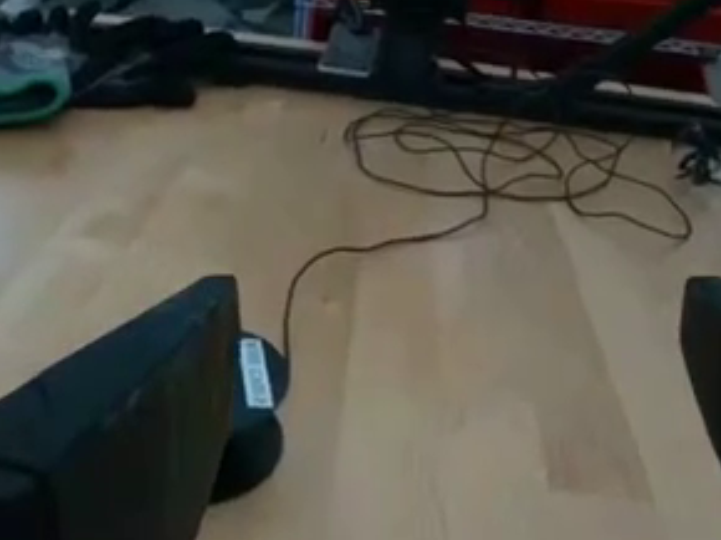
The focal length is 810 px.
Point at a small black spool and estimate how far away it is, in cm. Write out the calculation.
Pixel: (252, 454)
Edge pixels: (244, 491), (268, 341)
Span in pixels = sqrt((268 - 244)^2 + (491 - 341)^2) = 152 px
Physical span: about 5.7 cm
Distance = focal length * physical span / span in pixels = 810 * 5.7 / 152 = 30.4 cm
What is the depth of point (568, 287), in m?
0.470
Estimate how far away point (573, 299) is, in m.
0.459
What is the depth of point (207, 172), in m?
0.551
